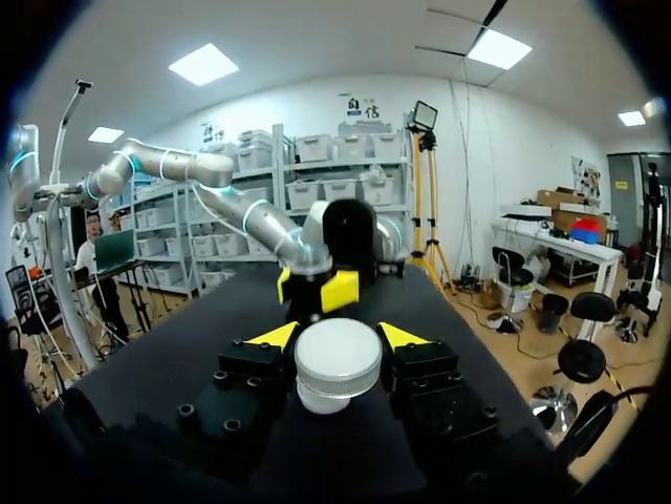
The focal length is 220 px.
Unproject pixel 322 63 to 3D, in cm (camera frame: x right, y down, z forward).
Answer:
(-20.4, -205.8, 181.8)

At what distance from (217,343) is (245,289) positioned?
288 mm

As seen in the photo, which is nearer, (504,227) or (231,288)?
(231,288)

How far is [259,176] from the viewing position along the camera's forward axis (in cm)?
199.2

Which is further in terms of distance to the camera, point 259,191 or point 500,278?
point 259,191

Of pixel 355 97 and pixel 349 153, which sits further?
pixel 355 97

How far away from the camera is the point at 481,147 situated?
204.9cm

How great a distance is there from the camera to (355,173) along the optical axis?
7.198 ft

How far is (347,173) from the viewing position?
2.214m

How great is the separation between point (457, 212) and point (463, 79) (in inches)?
70.31

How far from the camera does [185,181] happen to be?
1.690 feet

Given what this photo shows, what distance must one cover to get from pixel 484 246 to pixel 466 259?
31.0 centimetres

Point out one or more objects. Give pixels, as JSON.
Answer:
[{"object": "white cap", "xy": [338, 360]}]

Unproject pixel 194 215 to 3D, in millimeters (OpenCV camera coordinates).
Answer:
(-1659, -371, 2094)

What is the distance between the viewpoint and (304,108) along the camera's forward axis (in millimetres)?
2219

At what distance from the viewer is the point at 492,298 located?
1.718m

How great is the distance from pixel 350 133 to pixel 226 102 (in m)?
1.803

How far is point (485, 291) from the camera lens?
1810mm
